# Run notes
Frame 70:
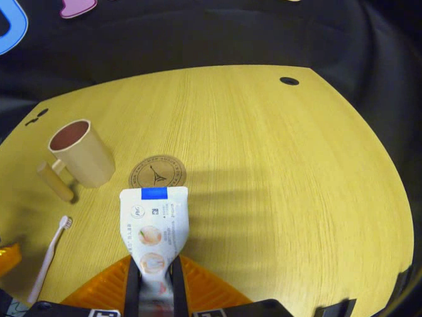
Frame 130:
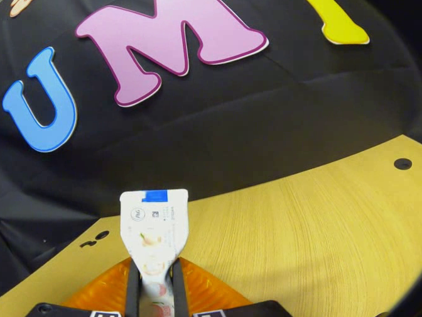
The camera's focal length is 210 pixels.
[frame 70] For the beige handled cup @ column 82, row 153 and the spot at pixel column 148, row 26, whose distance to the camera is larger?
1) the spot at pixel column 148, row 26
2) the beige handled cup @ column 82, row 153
1
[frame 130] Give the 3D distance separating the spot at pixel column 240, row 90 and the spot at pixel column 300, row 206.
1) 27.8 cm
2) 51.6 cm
1
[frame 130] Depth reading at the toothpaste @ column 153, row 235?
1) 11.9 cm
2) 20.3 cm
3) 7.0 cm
1
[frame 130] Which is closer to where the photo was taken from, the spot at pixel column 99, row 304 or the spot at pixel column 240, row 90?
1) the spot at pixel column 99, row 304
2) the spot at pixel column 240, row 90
1
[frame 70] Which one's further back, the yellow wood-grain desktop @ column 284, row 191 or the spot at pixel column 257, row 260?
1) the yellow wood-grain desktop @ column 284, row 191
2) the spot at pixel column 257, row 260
1
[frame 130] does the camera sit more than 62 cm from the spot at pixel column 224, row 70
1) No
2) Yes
1
